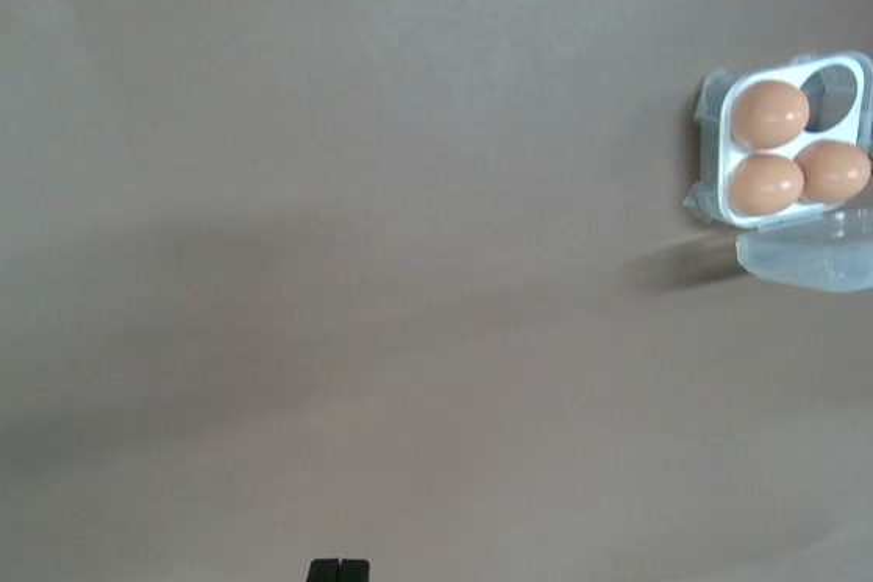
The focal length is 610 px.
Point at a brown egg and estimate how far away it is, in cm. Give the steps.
Pixel: (836, 167)
Edges: (833, 142), (833, 202)
Span in pixels = 202 - 142 = 60 px
True span ≈ 3.8 cm
Depth = focal length · true span / span in pixels = 610 · 3.8 / 60 = 38.6 cm
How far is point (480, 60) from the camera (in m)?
0.386
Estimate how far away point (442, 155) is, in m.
0.406
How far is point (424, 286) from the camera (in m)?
0.440
